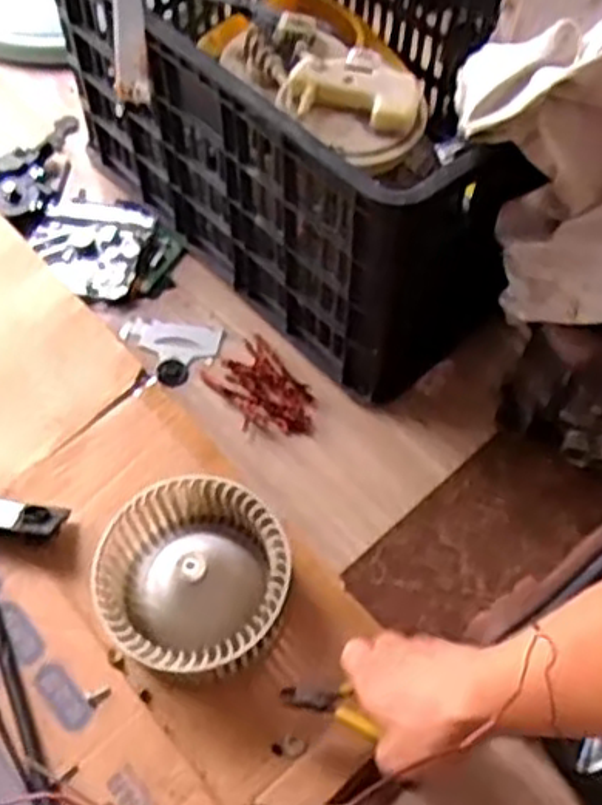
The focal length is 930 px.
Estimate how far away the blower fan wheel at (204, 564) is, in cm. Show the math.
Endpoints: (89, 576), (293, 576)
Physical span: about 15.8 cm
Apparent span = 293 - 89 = 204 px
Depth = focal length * physical span / apparent span = 930 * 15.8 / 204 = 72.0 cm
